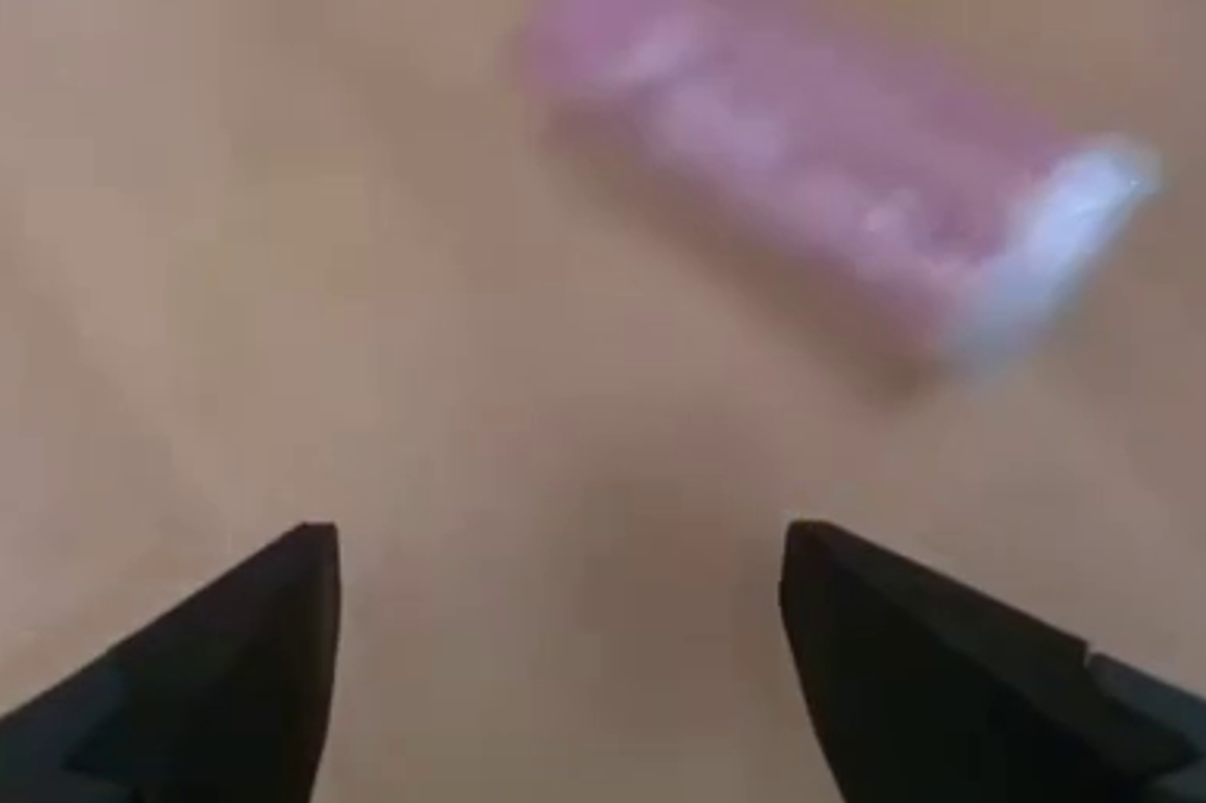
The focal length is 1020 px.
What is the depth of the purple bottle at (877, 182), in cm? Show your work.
True span ≈ 7.6 cm
Edge pixels: (529, 17), (1082, 280)
Apparent span = √((1082 - 529)² + (280 - 17)²) = 612 px
Distance from the camera = focal length × true span / apparent span = 1020 × 7.6 / 612 = 12.7 cm
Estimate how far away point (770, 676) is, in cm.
12.0
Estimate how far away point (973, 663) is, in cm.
7.5
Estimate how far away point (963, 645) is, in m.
0.077
